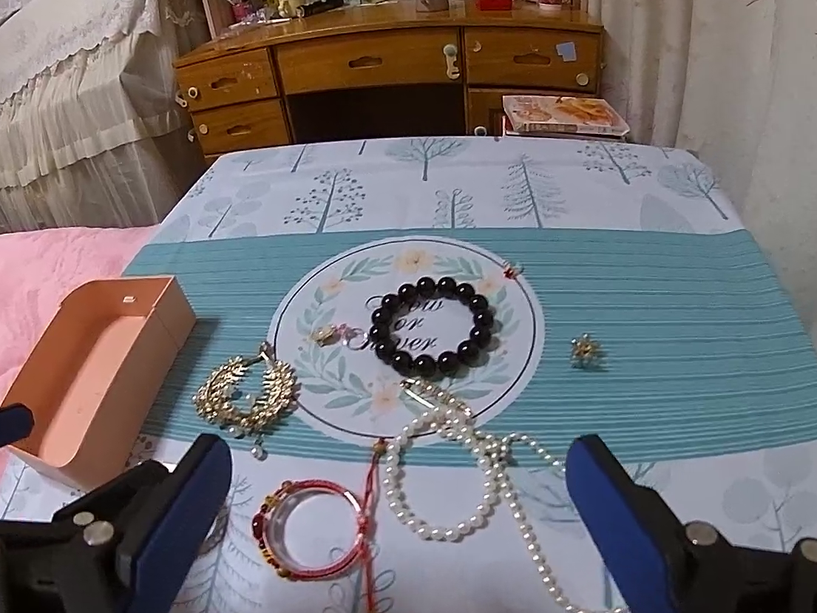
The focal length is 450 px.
> If the box near (91, 378) were pushed sideways toward the image's middle, would it go left or right?
A. left B. right
B
> Suppose the image is mirrored so that its left and right trade places. Is the box near (91, 378) then on the right or left side?
A. right B. left
A
